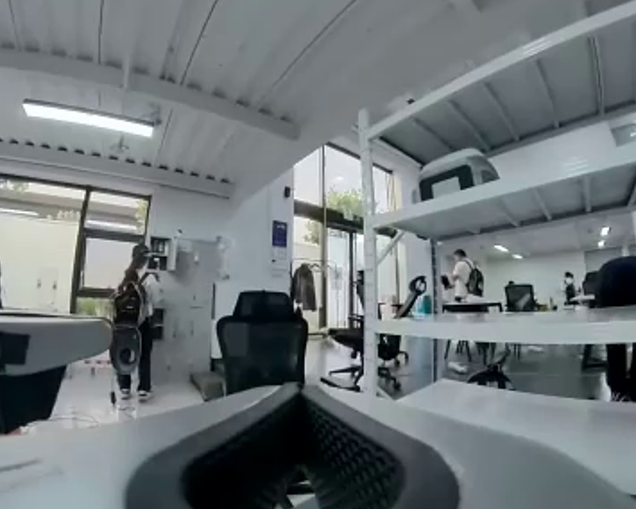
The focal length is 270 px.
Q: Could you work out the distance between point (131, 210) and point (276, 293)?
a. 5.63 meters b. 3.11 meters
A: b
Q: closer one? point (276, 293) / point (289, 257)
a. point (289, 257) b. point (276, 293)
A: b
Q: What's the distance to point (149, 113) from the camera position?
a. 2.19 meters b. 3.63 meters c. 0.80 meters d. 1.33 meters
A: a
